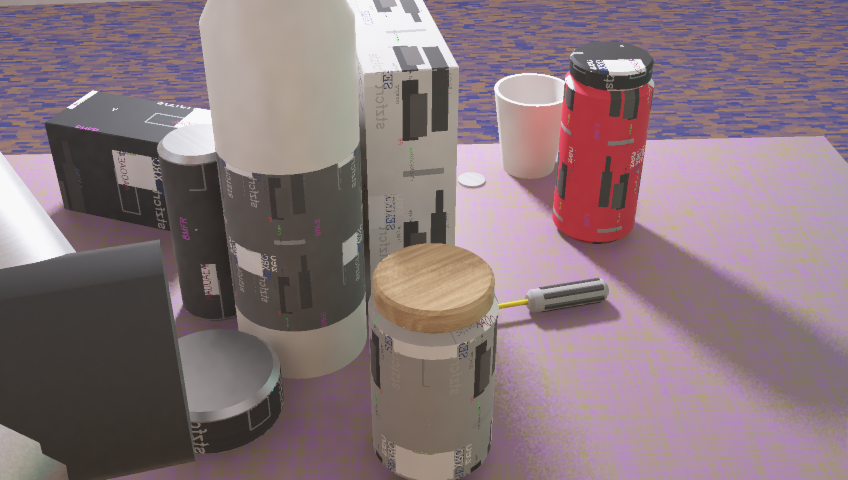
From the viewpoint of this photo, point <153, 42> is 3.148 meters away.
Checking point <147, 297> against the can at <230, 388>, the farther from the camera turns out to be the can at <230, 388>.
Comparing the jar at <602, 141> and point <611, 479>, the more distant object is the jar at <602, 141>.
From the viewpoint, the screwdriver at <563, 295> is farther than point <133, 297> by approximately 0.331 meters.
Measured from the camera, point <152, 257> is 0.386 meters away.
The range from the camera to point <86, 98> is 0.815 meters.
